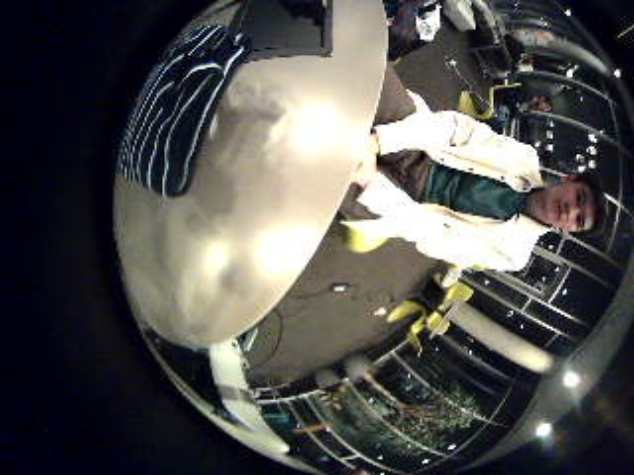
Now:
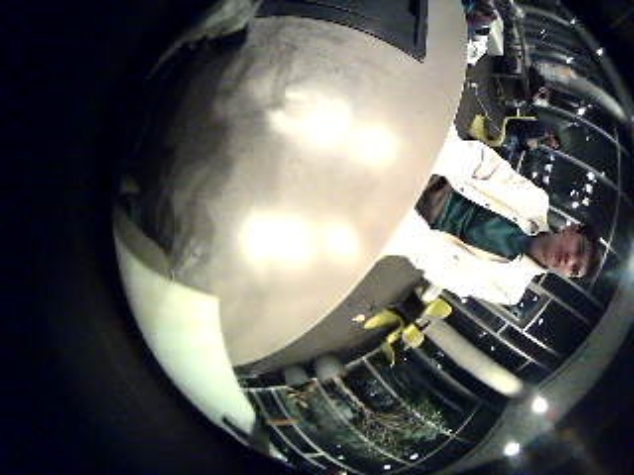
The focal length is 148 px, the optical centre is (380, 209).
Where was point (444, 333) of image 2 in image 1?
[469, 317]
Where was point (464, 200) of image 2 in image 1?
[447, 170]
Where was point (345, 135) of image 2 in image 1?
[279, 122]
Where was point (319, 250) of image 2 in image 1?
[278, 205]
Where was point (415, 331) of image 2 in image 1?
[438, 318]
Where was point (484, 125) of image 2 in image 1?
[471, 100]
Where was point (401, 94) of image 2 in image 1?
[316, 84]
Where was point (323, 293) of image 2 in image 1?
[292, 248]
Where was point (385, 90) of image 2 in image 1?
[302, 86]
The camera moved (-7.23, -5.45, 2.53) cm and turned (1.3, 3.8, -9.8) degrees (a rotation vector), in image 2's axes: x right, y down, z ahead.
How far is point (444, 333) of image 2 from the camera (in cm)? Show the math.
Same point in image 1: (469, 317)
Lens distortion: too large to triangulate
Depth: about 248.0 cm
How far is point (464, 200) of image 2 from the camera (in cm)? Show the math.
Same point in image 1: (447, 170)
Lens distortion: too large to triangulate
Depth: about 47.8 cm
